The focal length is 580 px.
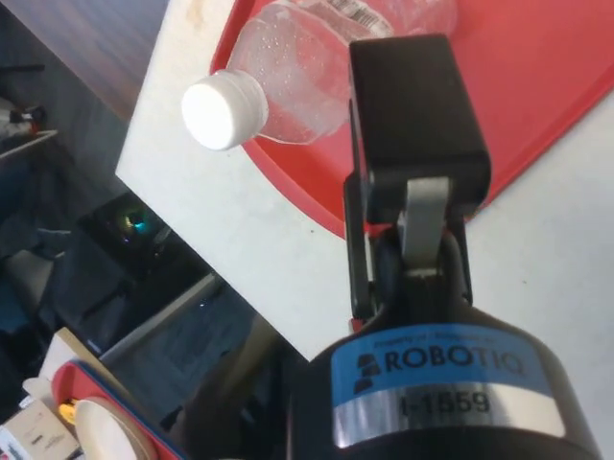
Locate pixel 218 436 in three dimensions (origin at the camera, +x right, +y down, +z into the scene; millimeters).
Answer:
(-250, 544, 1625)

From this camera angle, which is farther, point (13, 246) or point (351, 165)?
point (13, 246)

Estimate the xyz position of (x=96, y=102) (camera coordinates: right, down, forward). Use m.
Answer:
(-0.698, -0.455, 1.936)

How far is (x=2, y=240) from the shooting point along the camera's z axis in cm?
286.5

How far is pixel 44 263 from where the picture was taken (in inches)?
84.27

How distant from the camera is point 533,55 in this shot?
0.383 metres

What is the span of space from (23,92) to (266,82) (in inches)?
85.66

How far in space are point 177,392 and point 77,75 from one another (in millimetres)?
2218

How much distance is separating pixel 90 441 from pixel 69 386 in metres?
0.127

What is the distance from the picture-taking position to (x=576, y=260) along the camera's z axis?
443mm

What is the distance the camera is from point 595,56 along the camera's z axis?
0.361 meters

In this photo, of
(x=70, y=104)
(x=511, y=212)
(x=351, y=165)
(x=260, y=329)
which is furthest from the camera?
(x=70, y=104)

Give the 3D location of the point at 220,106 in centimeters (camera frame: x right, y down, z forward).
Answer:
(-3.7, -5.6, 24.5)

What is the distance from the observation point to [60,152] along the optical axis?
7.223ft

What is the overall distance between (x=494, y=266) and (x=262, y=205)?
239 mm

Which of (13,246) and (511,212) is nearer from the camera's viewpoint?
(511,212)

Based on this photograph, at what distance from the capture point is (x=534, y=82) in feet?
1.282

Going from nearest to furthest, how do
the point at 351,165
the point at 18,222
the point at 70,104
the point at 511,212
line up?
1. the point at 511,212
2. the point at 351,165
3. the point at 70,104
4. the point at 18,222

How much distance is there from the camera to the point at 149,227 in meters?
1.558

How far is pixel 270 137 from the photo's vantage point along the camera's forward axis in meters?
0.293

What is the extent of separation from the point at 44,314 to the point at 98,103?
3.777 feet

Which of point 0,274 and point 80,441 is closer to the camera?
point 80,441

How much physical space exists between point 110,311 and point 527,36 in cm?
141.9
